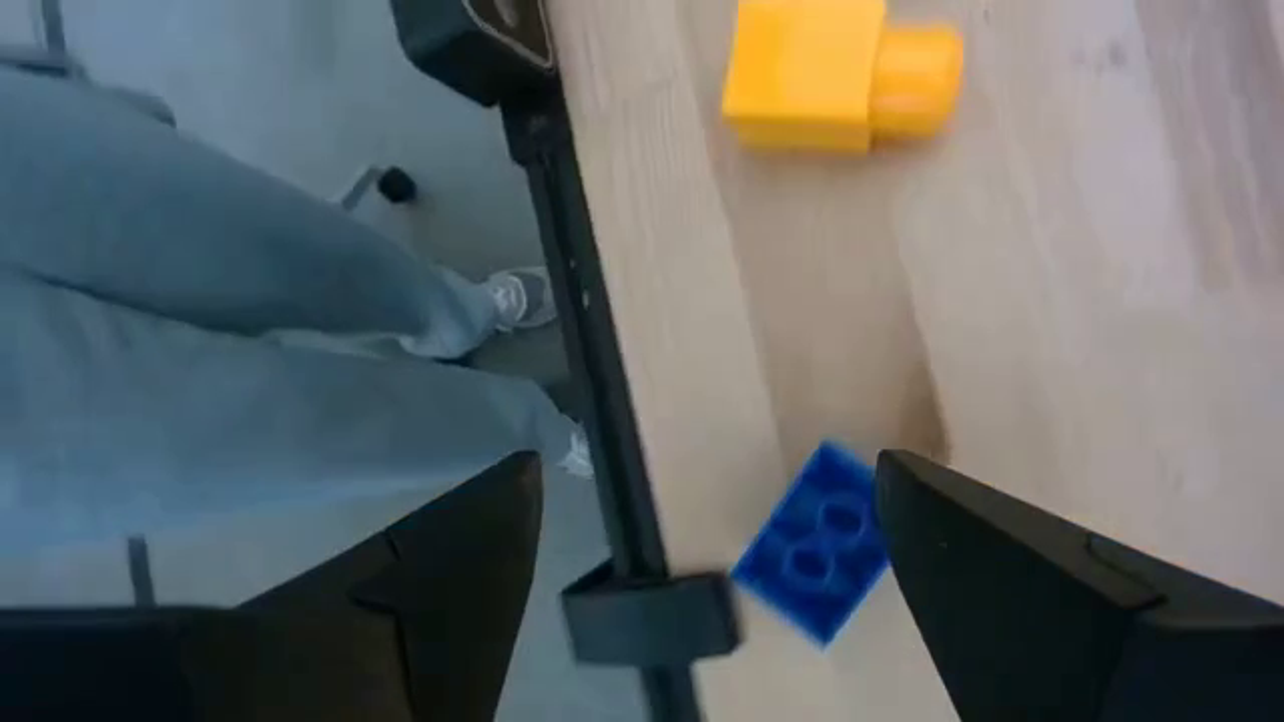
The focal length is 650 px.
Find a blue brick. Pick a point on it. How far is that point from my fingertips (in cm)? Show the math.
Where the fingertips would meet: pixel (708, 476), depth: about 10.9 cm
Blue brick: pixel (815, 542), depth: about 17.4 cm
Forward = object depth - fingertip depth = 17.4 - 10.9 = 6.5 cm
Right of the fingertips: about 3.5 cm
Down from the fingertips: about 2.9 cm
Distance = sqrt(forward^2 + right^2 + down^2) = sqrt(6.5^2 + 3.5^2 + 2.9^2) = 7.9 cm
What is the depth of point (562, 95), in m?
0.223
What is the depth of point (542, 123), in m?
0.224
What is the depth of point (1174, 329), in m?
0.164
